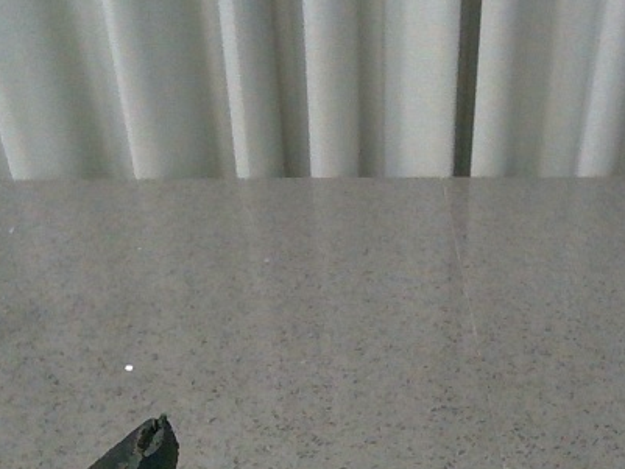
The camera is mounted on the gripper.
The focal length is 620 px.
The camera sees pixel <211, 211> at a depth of 62 cm.
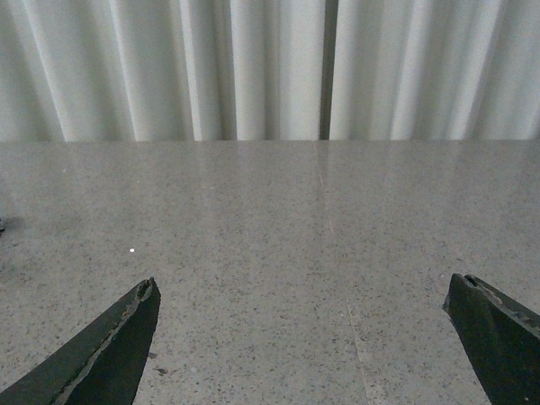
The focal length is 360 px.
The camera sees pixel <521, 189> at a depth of 51 cm.
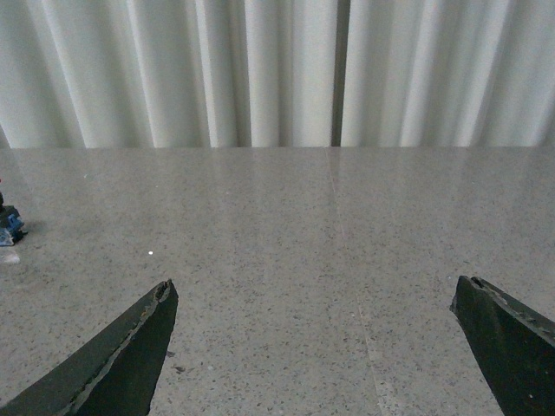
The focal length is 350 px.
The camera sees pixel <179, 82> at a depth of 67 cm.
